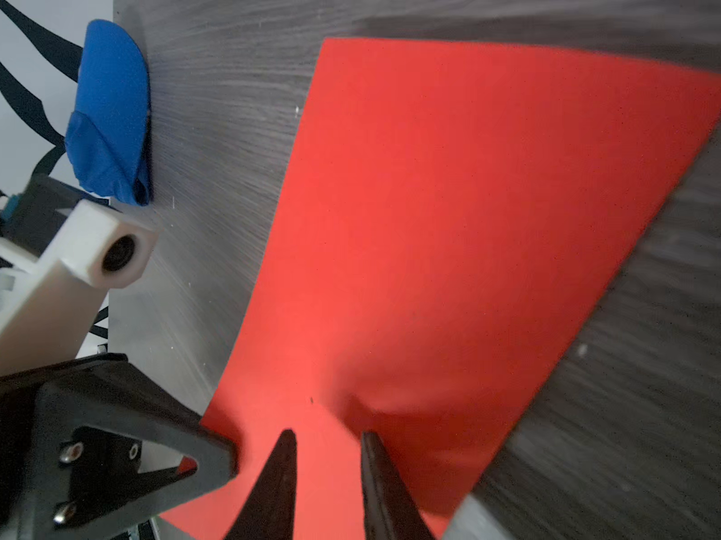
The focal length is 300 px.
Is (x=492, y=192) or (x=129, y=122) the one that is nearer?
(x=492, y=192)

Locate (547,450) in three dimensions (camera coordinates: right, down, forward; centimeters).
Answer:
(4.6, 4.2, 8.0)

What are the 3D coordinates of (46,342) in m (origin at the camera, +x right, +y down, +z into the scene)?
(-0.136, 0.029, 0.117)

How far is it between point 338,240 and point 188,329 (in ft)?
0.619

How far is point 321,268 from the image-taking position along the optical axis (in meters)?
0.102

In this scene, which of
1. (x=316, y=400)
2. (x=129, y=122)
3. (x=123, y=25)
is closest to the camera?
(x=316, y=400)

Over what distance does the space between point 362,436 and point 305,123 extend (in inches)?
3.74

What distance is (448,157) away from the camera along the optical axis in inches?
2.94

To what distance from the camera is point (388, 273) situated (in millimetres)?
87

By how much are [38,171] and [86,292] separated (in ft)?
1.422

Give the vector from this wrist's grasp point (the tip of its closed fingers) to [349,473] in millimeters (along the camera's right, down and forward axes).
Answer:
(6, 15, 12)

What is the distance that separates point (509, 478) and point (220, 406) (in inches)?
4.61

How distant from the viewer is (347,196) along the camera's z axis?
9.3 cm

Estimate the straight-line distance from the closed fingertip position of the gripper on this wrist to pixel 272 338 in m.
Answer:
0.047

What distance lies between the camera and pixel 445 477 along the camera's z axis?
8.5 centimetres

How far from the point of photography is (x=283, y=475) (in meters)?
0.074

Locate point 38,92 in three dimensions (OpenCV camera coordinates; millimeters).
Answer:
(-418, -217, 354)

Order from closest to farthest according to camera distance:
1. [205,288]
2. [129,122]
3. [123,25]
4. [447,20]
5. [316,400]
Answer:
[447,20] < [316,400] < [205,288] < [129,122] < [123,25]

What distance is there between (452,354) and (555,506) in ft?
0.141

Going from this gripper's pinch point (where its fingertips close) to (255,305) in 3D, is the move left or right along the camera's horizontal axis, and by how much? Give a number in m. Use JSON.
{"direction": "left", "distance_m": 0.035}

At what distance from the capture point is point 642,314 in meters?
0.068

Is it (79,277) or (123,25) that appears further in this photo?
(123,25)

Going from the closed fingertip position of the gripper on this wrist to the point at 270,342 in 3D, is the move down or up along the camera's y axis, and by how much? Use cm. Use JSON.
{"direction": "up", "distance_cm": 2.3}

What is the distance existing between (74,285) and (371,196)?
0.443 ft

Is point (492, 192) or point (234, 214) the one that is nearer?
point (492, 192)

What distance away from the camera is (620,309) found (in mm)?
70

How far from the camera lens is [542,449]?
0.264ft
